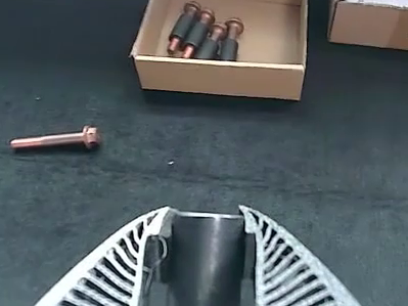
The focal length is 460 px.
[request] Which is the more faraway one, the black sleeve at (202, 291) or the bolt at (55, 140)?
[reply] the bolt
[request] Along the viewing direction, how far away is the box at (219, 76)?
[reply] 42.3 cm
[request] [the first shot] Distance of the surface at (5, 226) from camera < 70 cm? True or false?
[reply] true
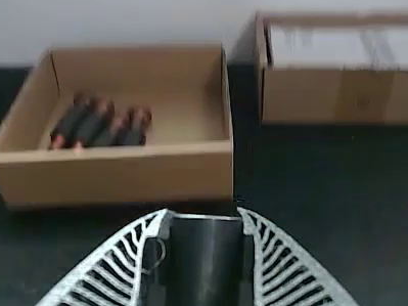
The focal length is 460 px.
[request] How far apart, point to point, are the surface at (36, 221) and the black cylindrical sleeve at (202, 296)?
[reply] 21.8 cm
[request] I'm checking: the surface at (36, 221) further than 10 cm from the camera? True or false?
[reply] true
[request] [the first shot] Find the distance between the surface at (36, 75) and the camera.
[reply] 46.8 cm
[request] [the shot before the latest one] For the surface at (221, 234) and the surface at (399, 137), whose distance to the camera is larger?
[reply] the surface at (399, 137)
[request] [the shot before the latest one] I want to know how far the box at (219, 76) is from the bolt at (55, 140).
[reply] 15.6 cm
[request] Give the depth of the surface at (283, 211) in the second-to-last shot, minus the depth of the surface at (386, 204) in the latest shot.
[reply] 6.3 cm
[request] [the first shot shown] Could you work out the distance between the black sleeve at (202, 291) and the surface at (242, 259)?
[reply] 1.3 cm
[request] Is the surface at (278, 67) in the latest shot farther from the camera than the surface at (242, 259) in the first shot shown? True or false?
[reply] true
